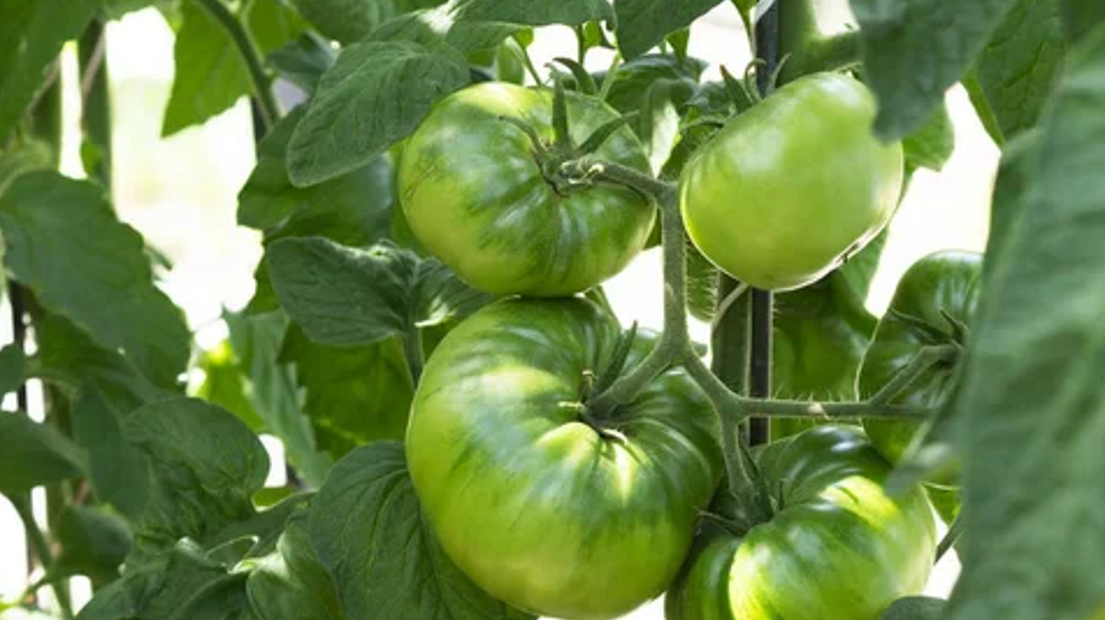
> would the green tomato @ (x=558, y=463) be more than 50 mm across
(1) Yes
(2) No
(1) Yes
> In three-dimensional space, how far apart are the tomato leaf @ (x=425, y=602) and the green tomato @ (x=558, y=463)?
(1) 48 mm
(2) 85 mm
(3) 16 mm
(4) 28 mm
(2) 85 mm
